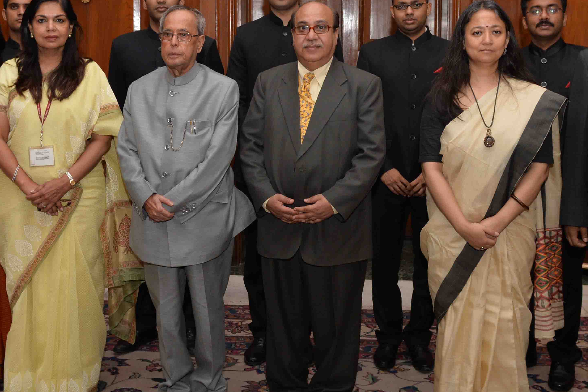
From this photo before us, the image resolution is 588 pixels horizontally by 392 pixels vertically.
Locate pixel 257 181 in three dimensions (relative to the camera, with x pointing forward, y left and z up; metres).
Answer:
(3.11, 0.15, 0.06)

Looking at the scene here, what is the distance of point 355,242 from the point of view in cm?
311

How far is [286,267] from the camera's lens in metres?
3.15

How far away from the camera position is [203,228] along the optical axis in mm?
3037

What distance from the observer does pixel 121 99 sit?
157 inches

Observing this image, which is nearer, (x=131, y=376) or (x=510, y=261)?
(x=510, y=261)

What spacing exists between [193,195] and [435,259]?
97 cm

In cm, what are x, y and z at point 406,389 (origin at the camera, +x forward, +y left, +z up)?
(357, -51, -89)

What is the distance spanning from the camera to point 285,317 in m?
3.19

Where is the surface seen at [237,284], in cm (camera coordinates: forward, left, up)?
(545, 41, -63)

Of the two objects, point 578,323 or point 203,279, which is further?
point 578,323

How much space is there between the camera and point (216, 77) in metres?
3.11

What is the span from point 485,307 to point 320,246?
0.66 m

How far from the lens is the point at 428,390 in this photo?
3560 millimetres

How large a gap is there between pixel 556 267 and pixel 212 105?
4.98 feet

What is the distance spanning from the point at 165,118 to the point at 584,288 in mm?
3772

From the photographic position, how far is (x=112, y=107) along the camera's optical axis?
326 centimetres

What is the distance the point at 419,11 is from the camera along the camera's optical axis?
3749 mm

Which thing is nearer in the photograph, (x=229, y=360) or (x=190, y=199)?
(x=190, y=199)

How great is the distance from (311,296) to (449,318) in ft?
1.82

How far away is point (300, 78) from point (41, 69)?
1131 mm
